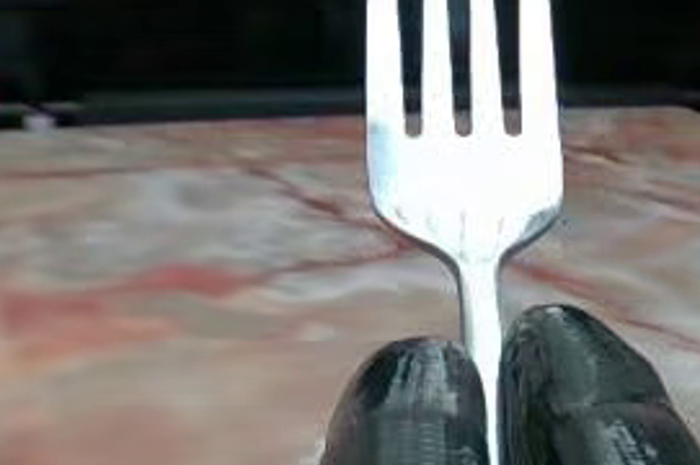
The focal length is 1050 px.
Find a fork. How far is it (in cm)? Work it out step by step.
Location: (468, 195)
Edges: (378, 210), (558, 200)
Size in the image = √((558 - 378)² + (210 - 200)²) = 180 px
Real size ≈ 2.2 cm
Depth = focal length · real size / size in the image = 1050 · 2.2 / 180 = 12.8 cm
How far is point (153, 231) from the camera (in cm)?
60.8
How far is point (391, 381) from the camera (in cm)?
8.8
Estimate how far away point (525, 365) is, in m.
0.090
